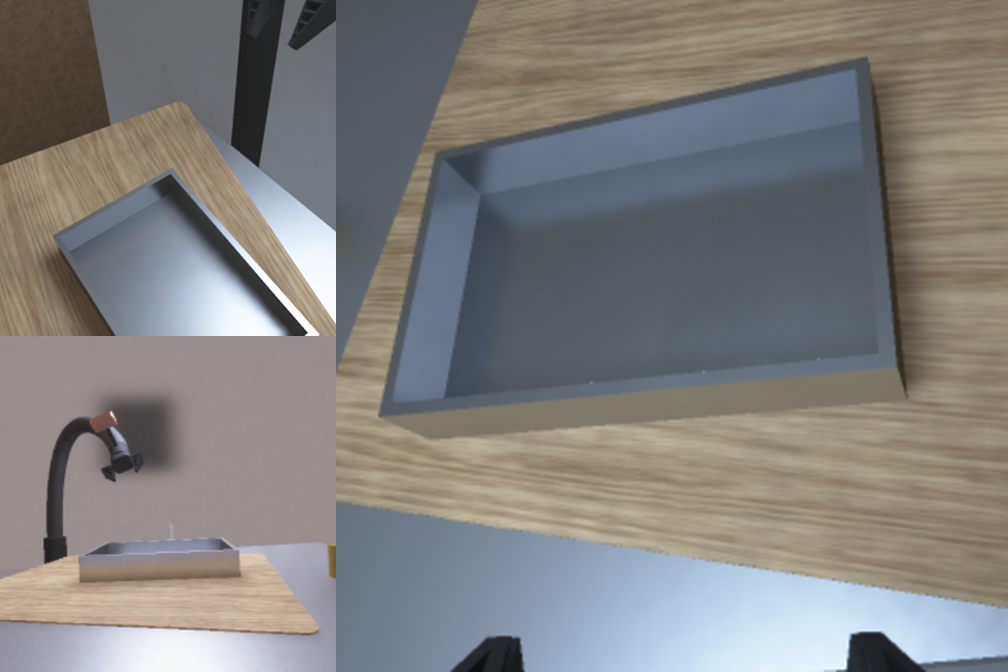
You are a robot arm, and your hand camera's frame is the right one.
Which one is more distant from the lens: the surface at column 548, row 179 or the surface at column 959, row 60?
surface at column 548, row 179
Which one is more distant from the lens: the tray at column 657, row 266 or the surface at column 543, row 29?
surface at column 543, row 29
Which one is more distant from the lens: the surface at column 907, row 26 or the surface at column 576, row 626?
surface at column 907, row 26
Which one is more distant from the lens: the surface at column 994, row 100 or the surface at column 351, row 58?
surface at column 351, row 58
